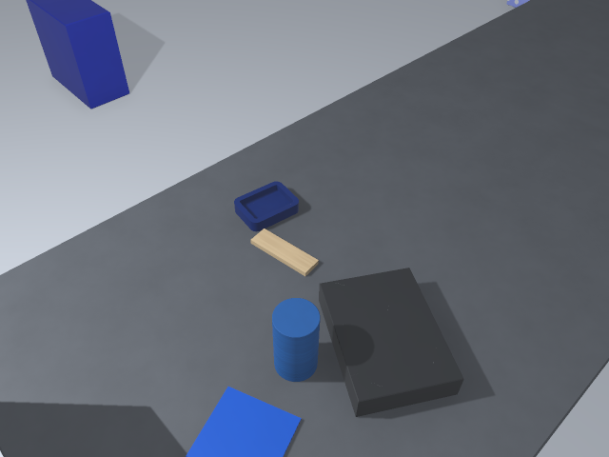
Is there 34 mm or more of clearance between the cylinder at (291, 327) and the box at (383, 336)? nope
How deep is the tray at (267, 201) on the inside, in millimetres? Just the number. 9
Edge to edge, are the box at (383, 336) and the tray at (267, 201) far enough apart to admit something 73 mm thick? yep
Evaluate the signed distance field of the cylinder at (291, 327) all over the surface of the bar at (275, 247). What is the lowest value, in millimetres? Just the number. 96
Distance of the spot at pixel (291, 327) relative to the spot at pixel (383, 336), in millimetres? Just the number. 110
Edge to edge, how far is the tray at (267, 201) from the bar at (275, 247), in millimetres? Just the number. 5
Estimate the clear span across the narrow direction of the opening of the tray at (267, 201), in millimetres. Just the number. 43
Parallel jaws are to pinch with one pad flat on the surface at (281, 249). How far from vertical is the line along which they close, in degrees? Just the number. 0
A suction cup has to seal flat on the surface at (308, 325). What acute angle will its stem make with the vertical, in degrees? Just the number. 0
